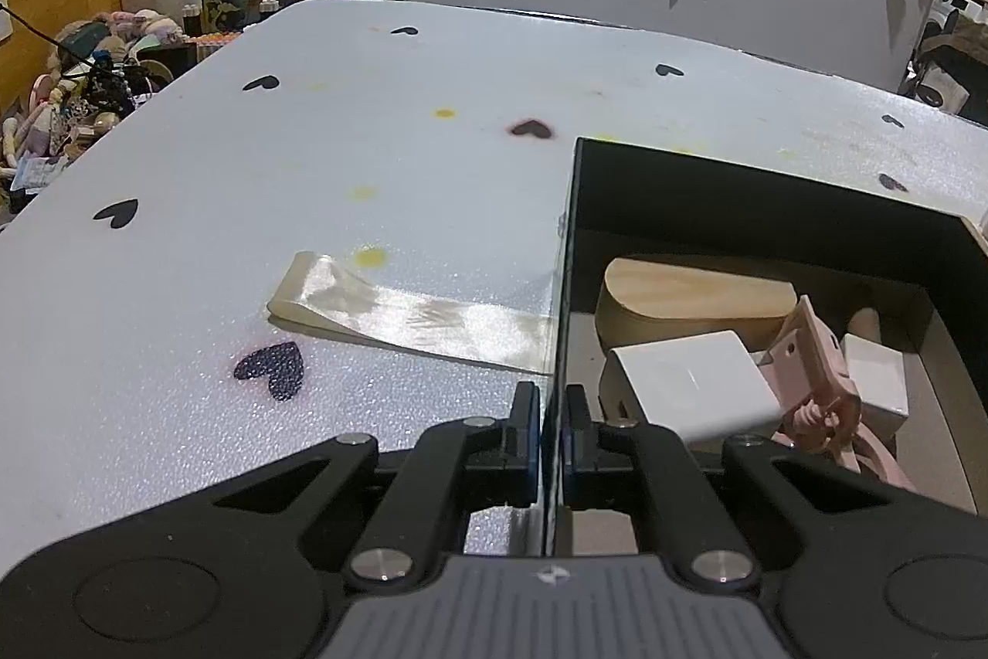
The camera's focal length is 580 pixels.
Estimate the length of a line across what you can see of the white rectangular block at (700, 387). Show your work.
True span ~ 5.9 cm
Edges: (600, 398), (765, 381)
Span in pixels = sqrt((765 - 600)**2 + (398 - 381)**2) = 166 px
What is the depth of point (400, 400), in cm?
20.1
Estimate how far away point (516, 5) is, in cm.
113.6
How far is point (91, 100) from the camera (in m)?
0.600
